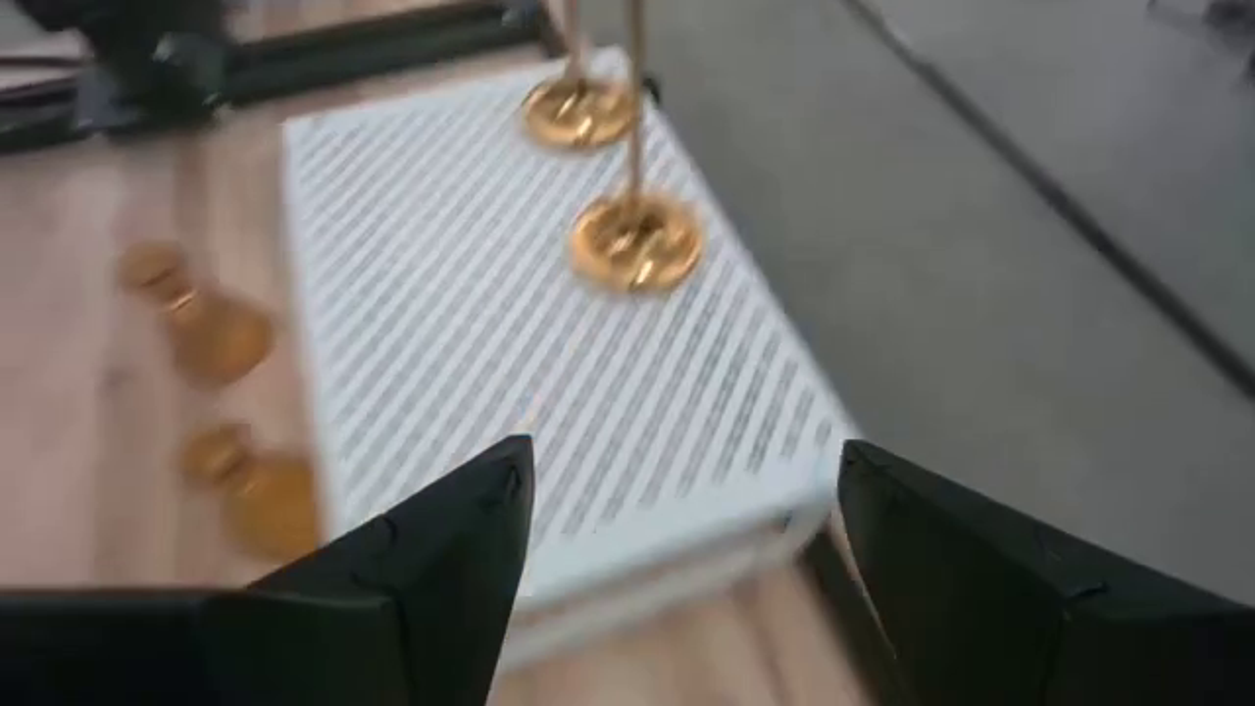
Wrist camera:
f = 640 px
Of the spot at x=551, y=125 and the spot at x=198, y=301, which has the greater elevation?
The spot at x=551, y=125
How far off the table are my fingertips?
Around 11.1 inches
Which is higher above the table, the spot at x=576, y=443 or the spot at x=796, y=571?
The spot at x=576, y=443
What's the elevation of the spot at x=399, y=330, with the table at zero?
Around 5.4 inches
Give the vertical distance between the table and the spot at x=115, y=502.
Around 0.0 inches
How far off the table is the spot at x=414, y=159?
Around 5.3 inches
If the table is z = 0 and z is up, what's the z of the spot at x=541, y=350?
Around 5.3 inches
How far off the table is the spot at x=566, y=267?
Around 5.3 inches
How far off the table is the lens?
Around 15.2 inches
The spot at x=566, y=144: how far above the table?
Around 5.5 inches
